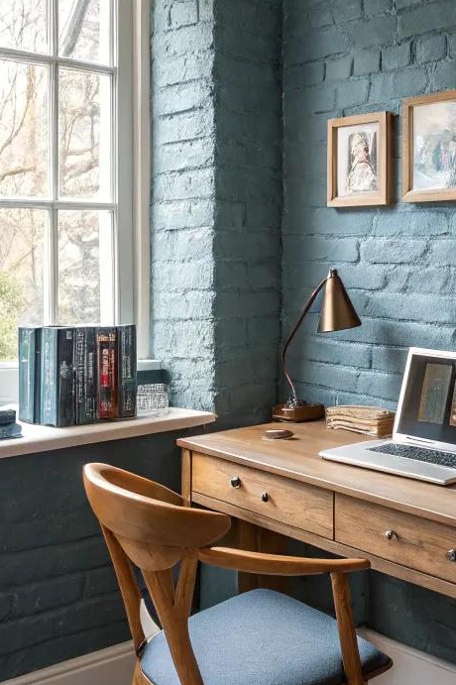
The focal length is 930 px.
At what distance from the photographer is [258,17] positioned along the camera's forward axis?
2.88m

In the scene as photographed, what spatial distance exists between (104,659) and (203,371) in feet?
2.80

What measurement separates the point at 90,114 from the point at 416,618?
1802mm

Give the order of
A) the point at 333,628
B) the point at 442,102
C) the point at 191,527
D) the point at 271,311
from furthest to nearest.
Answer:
the point at 271,311 → the point at 442,102 → the point at 333,628 → the point at 191,527

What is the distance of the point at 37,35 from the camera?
2801 mm

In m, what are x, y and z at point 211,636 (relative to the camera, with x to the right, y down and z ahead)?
(-0.03, 0.61, 1.99)

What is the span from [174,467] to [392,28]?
1.43 m

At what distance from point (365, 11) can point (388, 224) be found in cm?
64

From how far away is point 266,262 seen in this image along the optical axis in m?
2.95

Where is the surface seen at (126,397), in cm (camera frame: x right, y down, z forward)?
(-29, 15, 274)

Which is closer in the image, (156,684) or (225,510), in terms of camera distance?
(156,684)

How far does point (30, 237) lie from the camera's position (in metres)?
2.82

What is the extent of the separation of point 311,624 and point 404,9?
5.40ft

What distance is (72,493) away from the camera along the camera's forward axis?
2636 millimetres

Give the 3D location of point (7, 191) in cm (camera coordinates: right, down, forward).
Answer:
(-63, -44, 277)

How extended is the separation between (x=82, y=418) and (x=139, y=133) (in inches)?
37.6

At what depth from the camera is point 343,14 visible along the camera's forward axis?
2728 mm

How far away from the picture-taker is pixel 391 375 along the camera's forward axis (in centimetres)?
265

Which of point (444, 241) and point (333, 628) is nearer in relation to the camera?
point (333, 628)

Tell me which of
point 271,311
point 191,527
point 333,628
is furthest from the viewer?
point 271,311

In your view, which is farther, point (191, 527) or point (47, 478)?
point (47, 478)

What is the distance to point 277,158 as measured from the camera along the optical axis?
9.72 ft

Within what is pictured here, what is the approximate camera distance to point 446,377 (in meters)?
2.30
